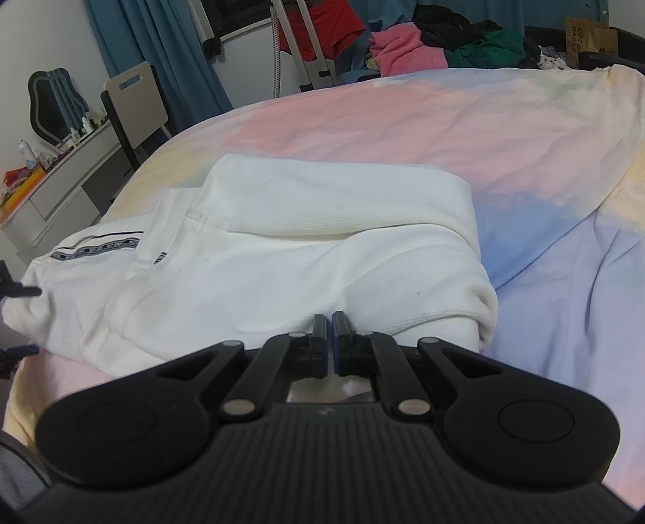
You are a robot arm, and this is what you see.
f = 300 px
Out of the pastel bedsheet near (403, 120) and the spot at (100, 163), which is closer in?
pastel bedsheet near (403, 120)
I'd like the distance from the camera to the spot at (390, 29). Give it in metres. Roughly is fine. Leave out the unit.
1.08
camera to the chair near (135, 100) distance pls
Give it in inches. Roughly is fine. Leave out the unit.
41
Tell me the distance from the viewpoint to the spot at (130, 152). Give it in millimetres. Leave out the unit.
1095
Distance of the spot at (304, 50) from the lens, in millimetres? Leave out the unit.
1117
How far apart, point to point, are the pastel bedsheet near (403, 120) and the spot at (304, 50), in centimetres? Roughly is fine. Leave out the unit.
102
